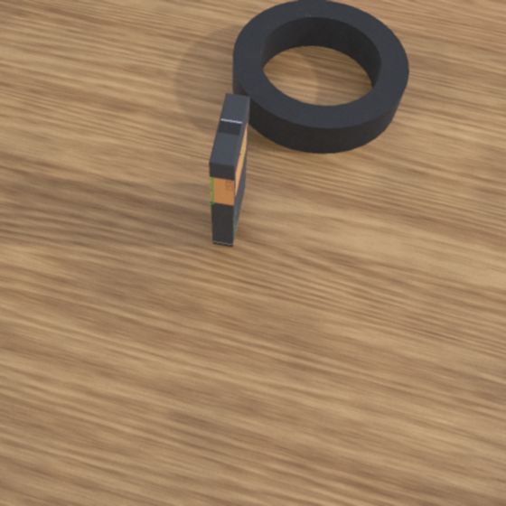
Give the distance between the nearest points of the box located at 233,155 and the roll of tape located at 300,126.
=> 4 cm
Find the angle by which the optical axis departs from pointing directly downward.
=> 28 degrees
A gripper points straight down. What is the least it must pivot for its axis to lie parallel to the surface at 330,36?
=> 0 degrees
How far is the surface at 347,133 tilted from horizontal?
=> 90 degrees
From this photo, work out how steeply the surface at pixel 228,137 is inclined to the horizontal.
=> 0 degrees
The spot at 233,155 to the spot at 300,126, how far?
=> 9 cm
